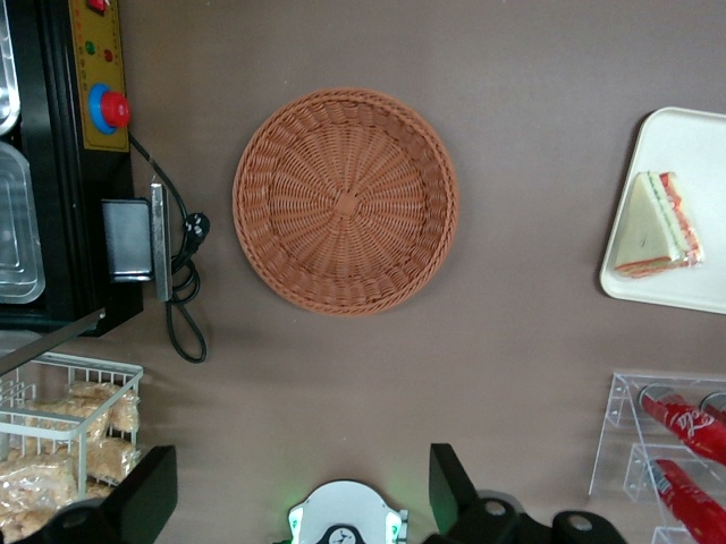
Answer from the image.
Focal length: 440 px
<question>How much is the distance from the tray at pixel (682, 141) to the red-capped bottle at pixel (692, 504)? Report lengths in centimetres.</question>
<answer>Approximately 47 centimetres.</answer>
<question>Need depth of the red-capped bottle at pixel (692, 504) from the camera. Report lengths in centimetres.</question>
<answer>Approximately 53 centimetres.</answer>
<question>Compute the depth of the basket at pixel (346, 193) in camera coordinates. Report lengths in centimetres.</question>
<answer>Approximately 60 centimetres.</answer>
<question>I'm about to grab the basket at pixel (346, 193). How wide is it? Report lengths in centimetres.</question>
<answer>Approximately 29 centimetres.</answer>
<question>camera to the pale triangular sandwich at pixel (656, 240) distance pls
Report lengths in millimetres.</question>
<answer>Approximately 548 millimetres.</answer>
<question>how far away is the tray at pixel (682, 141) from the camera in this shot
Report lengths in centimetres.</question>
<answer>Approximately 59 centimetres.</answer>
